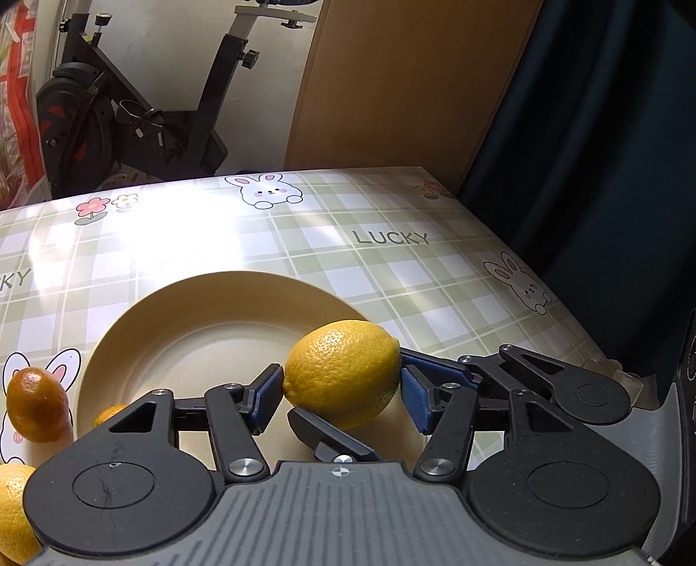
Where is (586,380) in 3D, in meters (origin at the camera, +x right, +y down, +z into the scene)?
(0.119, 0.042, 0.121)

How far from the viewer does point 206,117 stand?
734mm

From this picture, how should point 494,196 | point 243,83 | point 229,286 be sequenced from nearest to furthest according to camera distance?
point 229,286 < point 494,196 < point 243,83

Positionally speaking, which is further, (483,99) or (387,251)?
(483,99)

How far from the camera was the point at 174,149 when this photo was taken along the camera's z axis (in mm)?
784

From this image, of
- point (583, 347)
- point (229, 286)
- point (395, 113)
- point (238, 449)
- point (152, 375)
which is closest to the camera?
point (238, 449)

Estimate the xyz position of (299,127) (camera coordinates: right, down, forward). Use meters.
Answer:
(-0.066, -0.268, 0.476)

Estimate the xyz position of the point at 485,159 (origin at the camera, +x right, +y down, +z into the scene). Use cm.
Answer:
(24.5, -22.7, 47.8)

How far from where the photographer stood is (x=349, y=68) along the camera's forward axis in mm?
402

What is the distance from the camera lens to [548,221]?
41.2 centimetres

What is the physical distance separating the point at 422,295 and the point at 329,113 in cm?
34.6

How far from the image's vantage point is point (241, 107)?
1.011m

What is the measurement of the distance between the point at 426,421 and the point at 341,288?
0.565ft

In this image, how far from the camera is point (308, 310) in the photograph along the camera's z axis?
219 millimetres

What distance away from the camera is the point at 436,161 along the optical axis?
51.0cm

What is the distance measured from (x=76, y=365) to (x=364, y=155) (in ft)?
1.627

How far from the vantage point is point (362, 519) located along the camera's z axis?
4.4cm

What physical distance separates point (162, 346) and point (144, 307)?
1.05 inches

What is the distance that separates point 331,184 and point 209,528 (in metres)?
0.388

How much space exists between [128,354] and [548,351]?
35.3 centimetres

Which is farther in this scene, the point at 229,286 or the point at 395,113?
the point at 395,113

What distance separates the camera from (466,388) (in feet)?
0.347
